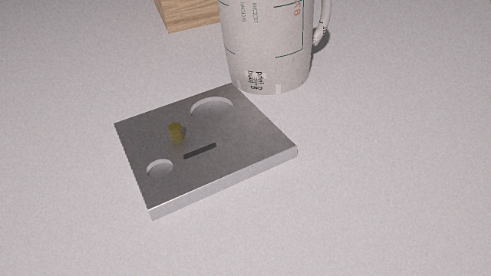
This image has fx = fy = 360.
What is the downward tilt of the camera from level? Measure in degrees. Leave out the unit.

39

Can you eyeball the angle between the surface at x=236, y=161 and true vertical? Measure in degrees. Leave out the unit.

90

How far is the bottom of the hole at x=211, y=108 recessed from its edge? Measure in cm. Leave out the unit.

0.4

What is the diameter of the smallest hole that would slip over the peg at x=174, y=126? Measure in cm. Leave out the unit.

1.1

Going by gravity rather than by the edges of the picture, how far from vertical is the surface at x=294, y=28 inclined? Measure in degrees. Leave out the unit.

1

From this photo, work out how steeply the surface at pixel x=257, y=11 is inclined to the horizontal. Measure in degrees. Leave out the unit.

90

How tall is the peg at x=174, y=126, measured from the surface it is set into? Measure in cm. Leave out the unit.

1.2

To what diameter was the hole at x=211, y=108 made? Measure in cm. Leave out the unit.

3.8

